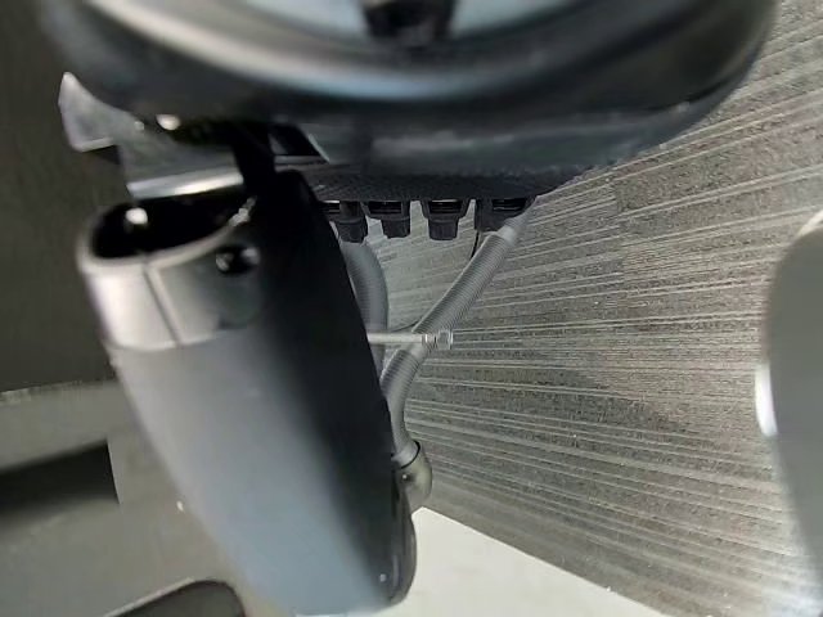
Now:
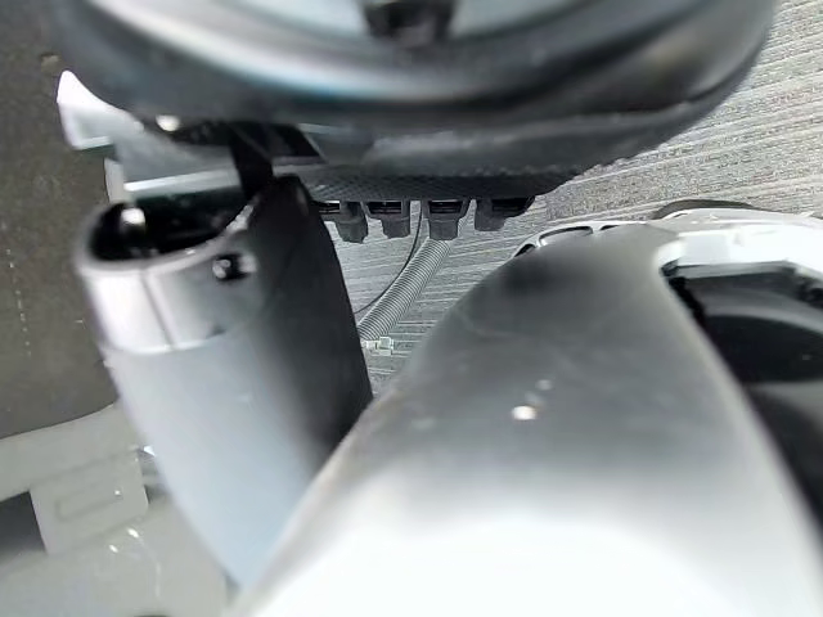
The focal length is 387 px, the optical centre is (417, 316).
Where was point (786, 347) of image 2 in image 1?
out of view
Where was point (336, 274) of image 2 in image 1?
on the gripper
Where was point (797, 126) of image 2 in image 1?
out of view
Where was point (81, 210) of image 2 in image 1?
hidden
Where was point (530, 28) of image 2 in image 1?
on the gripper
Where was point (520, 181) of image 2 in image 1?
on the gripper
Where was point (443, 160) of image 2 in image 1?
on the gripper
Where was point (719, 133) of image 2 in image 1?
[813, 100]
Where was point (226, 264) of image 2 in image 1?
on the gripper
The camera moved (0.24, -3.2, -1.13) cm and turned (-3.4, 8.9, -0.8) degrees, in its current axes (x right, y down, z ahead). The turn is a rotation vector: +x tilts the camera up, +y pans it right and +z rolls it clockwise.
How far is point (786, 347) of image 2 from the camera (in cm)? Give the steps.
In image 1: out of view, so can't triangulate
Estimated depth ≈ 8.3 cm
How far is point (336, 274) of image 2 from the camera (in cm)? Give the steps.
In image 1: it moves with the camera, so can't triangulate
Estimated depth ≈ 6.8 cm
